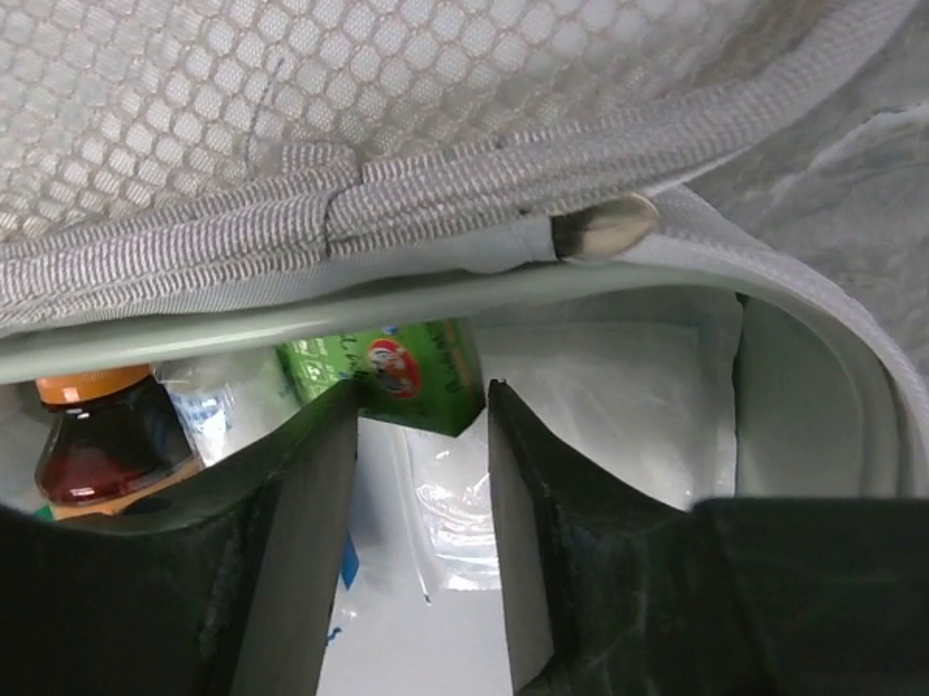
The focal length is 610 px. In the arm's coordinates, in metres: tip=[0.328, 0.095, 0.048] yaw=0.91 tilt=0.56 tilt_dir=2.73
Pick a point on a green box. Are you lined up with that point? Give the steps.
Green box: pixel (386, 367)
Spot straight below the gripper: (422, 395)
Gap right in the picture ~ -0.006 m
Gap up in the picture ~ 0.011 m
Picture right, in the arm's axes = (cos(yaw), sin(yaw)) = (cos(0.91), sin(0.91)) = (0.614, 0.790)
Picture up, in the arm's axes = (-sin(yaw), cos(yaw)) = (-0.790, 0.614)
Move = gap right * picture right + gap up * picture up = -0.006 * (0.614, 0.790) + 0.011 * (-0.790, 0.614) = (-0.012, 0.002) m
New position = tip + move = (0.328, 0.095) + (-0.012, 0.002) = (0.316, 0.097) m
Length of the move = sqrt((-0.012)**2 + 0.002**2) = 0.012 m
Lined up (within 0.02 m)? 0.012 < 0.02, so yes
